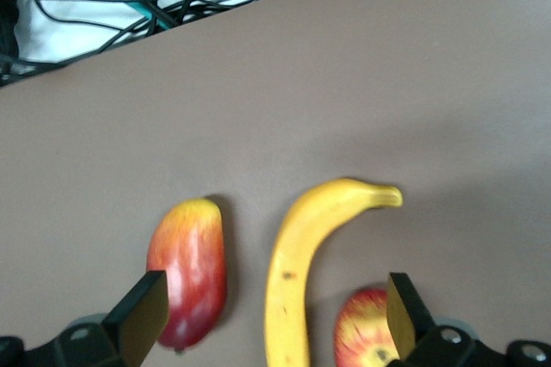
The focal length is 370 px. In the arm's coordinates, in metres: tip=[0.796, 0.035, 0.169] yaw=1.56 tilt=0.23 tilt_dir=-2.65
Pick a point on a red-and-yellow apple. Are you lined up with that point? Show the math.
Red-and-yellow apple: pixel (365, 348)
Where the gripper would land: (307, 248)
Offset right in the image: about 0.042 m
Offset up in the image: about -0.064 m
Image right, in the arm's axes = (cos(yaw), sin(yaw)) = (cos(1.56), sin(1.56)) = (0.011, 1.000)
Image up, in the arm's axes = (-sin(yaw), cos(yaw)) = (-1.000, 0.011)
Move = offset right * image right + offset up * image up = 0.042 * (0.011, 1.000) + (-0.064) * (-1.000, 0.011) = (0.064, 0.041) m
Goal = tip + move = (0.796, 0.035) + (0.064, 0.041) = (0.860, 0.076) m
Distance to move = sqrt(0.064^2 + 0.041^2) = 0.076 m
Lined up (within 0.02 m)? 0.076 >= 0.02, so no
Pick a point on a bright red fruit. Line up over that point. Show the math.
Bright red fruit: pixel (185, 248)
Where the gripper would land: (307, 248)
Offset right in the image: about -0.094 m
Offset up in the image: about 0.003 m
Image right, in the arm's axes = (cos(yaw), sin(yaw)) = (cos(1.56), sin(1.56)) = (0.011, 1.000)
Image up, in the arm's axes = (-sin(yaw), cos(yaw)) = (-1.000, 0.011)
Move = offset right * image right + offset up * image up = -0.094 * (0.011, 1.000) + 0.003 * (-1.000, 0.011) = (-0.004, -0.094) m
Goal = tip + move = (0.796, 0.035) + (-0.004, -0.094) = (0.792, -0.059) m
Distance to move = sqrt((-0.004)^2 + (-0.094)^2) = 0.094 m
Lined up before the move (within 0.02 m)? 0.094 >= 0.02, so no
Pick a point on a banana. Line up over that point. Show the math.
Banana: pixel (334, 201)
Where the gripper would land: (307, 248)
Offset right in the image: about 0.023 m
Offset up in the image: about 0.036 m
Image right, in the arm's axes = (cos(yaw), sin(yaw)) = (cos(1.56), sin(1.56)) = (0.011, 1.000)
Image up, in the arm's axes = (-sin(yaw), cos(yaw)) = (-1.000, 0.011)
Move = offset right * image right + offset up * image up = 0.023 * (0.011, 1.000) + 0.036 * (-1.000, 0.011) = (-0.036, 0.023) m
Goal = tip + move = (0.796, 0.035) + (-0.036, 0.023) = (0.760, 0.058) m
Distance to move = sqrt((-0.036)^2 + 0.023^2) = 0.043 m
Lined up before the move (within 0.02 m)? 0.043 >= 0.02, so no
